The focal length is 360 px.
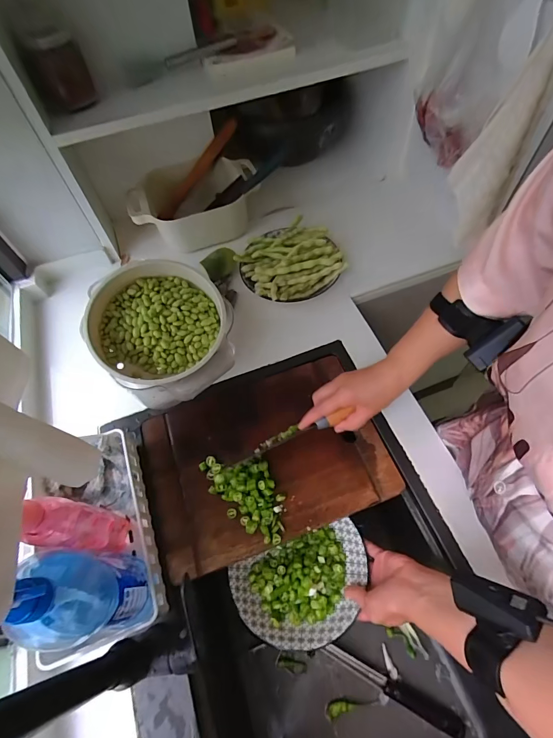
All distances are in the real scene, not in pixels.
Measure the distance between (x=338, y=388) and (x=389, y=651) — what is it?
46.3 centimetres

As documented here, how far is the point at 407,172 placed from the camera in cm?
93.3

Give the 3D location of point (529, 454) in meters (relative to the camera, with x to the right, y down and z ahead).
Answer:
(0.201, 0.068, 0.286)

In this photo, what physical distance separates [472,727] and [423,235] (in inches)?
42.97

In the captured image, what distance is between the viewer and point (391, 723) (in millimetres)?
556

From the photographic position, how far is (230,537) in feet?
1.708

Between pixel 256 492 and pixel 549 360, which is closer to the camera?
pixel 549 360

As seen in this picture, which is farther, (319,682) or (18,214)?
(18,214)

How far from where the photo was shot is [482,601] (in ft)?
1.056

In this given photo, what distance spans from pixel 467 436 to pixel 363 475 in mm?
161

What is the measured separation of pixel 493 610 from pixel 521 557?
85mm

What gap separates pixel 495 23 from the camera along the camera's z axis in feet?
1.880

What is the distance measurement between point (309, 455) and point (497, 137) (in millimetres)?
583

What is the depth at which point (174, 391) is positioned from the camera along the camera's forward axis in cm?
54.9

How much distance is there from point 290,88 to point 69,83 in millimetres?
385

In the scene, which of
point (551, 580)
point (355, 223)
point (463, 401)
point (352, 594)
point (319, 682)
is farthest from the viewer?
point (355, 223)

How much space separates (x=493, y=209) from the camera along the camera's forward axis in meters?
0.660

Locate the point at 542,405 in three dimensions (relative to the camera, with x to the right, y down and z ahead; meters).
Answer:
(0.196, 0.027, 0.266)

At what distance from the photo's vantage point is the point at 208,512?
54.2 centimetres

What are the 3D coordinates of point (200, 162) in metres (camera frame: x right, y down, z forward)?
(-0.185, -0.505, 0.881)

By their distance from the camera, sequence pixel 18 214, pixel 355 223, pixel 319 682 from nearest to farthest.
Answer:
pixel 319 682
pixel 18 214
pixel 355 223

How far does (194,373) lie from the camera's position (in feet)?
1.845

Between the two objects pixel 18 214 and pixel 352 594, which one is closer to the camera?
pixel 352 594
